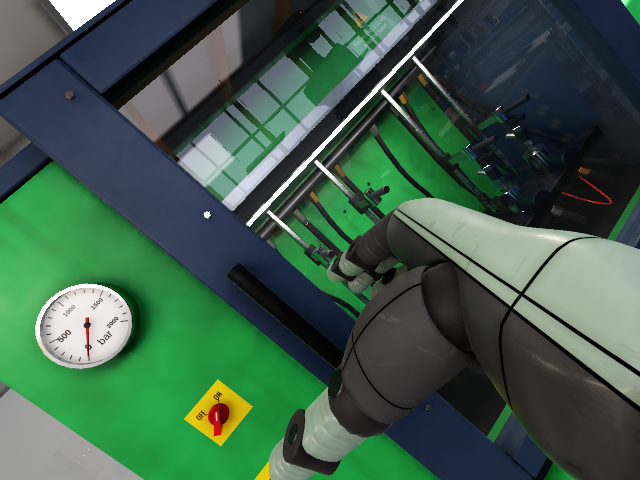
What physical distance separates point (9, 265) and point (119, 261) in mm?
130

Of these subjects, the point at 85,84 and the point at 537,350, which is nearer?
the point at 537,350

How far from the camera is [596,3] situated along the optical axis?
54.7 cm

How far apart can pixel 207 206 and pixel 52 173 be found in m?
0.235

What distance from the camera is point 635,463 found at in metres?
0.046

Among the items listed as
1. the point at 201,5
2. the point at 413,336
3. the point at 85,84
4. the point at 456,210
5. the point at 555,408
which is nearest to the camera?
the point at 555,408

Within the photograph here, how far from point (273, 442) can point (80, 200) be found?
46.1cm

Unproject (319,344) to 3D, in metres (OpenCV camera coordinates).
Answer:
(-0.001, 0.124, 0.332)

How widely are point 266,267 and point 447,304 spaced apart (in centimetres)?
31.6

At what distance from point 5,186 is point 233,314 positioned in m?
0.351

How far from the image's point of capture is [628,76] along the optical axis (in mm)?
562

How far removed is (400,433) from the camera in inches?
16.06

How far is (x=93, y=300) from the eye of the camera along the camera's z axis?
37.5 centimetres

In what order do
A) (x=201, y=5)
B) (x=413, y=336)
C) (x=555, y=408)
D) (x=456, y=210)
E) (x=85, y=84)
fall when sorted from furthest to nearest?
(x=201, y=5), (x=85, y=84), (x=456, y=210), (x=413, y=336), (x=555, y=408)

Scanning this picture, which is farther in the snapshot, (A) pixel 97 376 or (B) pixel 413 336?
(A) pixel 97 376

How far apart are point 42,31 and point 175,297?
1.488 meters

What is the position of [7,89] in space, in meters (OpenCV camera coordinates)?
(-0.361, -0.174, 0.324)

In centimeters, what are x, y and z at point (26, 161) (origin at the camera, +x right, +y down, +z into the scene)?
(-40.5, -10.8, 38.6)

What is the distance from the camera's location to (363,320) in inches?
3.98

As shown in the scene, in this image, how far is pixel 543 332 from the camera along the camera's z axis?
5.7 centimetres

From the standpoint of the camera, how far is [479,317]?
71 millimetres

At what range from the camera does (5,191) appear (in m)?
0.379

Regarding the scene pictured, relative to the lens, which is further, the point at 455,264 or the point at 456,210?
the point at 456,210
